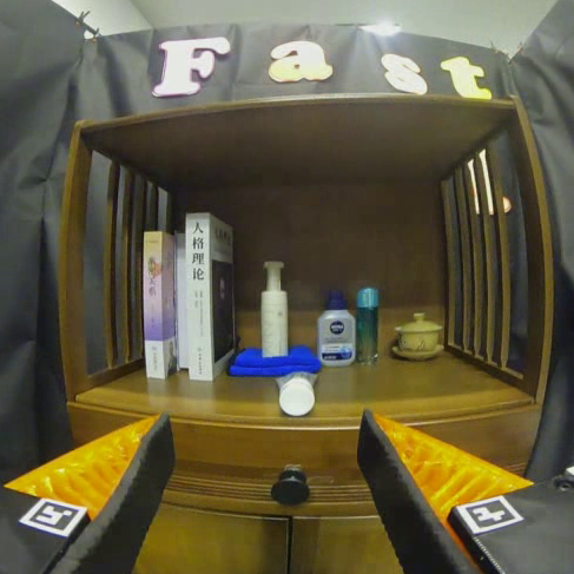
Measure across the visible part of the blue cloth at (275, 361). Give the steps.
Actual span ≈ 12.8 cm
Endpoints: (231, 364), (318, 359)
Span in pixels = sqrt((318 - 231)^2 + (364 - 359)^2) = 87 px
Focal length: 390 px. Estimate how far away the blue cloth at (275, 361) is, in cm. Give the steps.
Depth = focal length * actual span / span in pixels = 390 * 12.8 / 87 = 57.4 cm
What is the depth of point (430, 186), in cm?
70.3
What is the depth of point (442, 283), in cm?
68.5
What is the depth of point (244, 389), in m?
0.477
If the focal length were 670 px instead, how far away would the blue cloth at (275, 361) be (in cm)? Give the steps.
Depth = focal length * actual span / span in pixels = 670 * 12.8 / 87 = 98.6 cm
